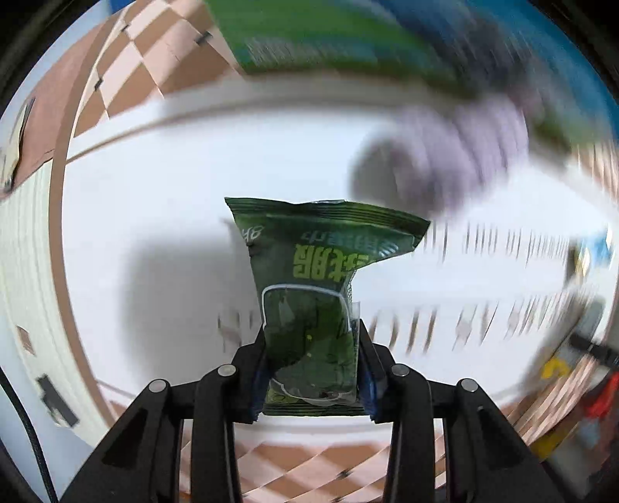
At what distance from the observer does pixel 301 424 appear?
160 millimetres

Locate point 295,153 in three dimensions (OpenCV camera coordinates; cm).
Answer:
(-0.9, -6.2, 12.5)

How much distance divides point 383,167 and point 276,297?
0.316ft

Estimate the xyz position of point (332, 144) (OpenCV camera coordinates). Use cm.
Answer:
(1.2, -6.8, 12.4)

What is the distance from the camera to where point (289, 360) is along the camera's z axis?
0.086 metres

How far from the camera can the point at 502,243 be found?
133 millimetres

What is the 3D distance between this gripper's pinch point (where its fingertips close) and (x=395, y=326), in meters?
0.057

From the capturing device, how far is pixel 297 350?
85 millimetres

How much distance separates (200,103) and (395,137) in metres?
0.127

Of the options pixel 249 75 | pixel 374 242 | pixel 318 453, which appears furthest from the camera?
pixel 318 453

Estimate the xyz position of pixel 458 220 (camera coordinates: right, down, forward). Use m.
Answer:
(0.096, -0.027, 0.131)

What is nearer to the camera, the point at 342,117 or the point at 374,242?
the point at 374,242

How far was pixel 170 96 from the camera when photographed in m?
0.116

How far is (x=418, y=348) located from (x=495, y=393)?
5.33 inches

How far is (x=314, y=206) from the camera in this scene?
0.082m

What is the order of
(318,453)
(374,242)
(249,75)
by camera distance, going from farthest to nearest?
(318,453), (249,75), (374,242)

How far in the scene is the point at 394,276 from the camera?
0.452ft

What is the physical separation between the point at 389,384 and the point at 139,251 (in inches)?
6.63

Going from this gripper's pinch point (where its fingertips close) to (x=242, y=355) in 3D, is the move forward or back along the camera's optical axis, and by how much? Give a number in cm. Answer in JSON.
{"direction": "back", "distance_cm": 4.7}

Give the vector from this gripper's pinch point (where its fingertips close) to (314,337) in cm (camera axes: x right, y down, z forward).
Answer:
(0.1, -0.7, -4.7)

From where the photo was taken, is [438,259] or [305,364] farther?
[438,259]

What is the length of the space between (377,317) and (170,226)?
145 millimetres

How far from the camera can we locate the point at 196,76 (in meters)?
0.113

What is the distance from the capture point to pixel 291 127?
122mm

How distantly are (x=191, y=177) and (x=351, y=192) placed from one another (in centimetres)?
9.8

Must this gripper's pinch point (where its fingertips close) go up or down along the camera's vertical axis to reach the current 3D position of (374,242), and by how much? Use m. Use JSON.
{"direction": "up", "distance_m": 0.042}

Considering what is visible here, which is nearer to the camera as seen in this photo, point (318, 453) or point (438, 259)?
point (438, 259)
